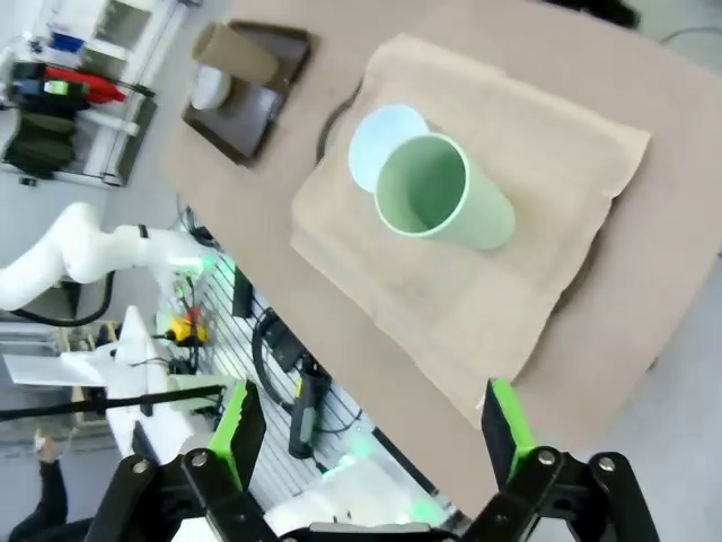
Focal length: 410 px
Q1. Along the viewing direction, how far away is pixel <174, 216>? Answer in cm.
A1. The range from the camera to pixel <174, 216> is 274.9 cm.

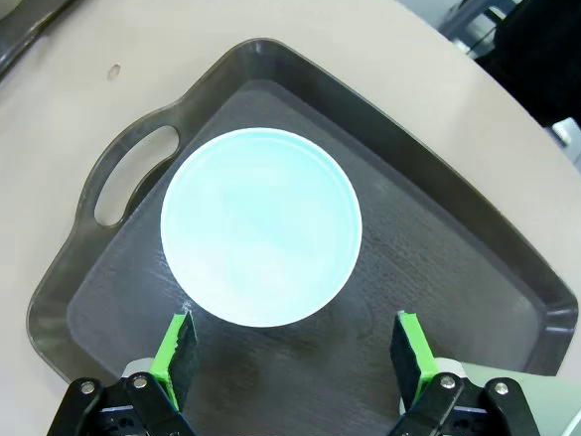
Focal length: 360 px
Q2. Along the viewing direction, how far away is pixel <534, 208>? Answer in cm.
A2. The range from the camera to pixel <534, 208> is 28.9 cm.

